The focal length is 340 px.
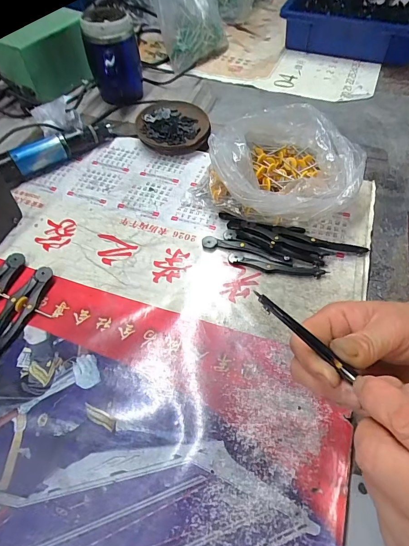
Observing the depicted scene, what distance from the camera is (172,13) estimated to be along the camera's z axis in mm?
646

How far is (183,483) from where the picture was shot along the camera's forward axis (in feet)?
0.937

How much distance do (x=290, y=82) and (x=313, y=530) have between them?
67.8 cm

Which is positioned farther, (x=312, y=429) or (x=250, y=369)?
(x=250, y=369)

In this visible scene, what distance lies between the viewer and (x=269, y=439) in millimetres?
302

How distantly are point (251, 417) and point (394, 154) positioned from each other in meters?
0.445

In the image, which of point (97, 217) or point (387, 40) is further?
point (387, 40)

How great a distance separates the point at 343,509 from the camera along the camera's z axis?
0.873ft

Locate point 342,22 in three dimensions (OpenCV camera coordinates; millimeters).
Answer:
(272, -492, 644)

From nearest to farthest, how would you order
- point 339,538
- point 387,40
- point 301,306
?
point 339,538, point 301,306, point 387,40

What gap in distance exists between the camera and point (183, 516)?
27.5 cm

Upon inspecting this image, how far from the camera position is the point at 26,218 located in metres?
0.462

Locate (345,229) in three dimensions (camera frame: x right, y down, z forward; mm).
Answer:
(180, -55, 424)

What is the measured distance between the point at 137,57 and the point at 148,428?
591 millimetres

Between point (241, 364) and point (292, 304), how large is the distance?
3.51 inches

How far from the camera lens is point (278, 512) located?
0.888 ft

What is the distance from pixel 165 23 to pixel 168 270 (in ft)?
1.832

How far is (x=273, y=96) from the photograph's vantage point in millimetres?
608

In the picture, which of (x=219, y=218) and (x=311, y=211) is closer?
(x=311, y=211)

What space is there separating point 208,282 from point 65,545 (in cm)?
26.2

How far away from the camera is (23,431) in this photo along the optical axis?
0.316 m

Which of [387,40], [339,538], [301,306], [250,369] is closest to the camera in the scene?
[339,538]

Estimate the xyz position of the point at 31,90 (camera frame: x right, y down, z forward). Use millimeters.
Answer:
(-299, -316, 587)
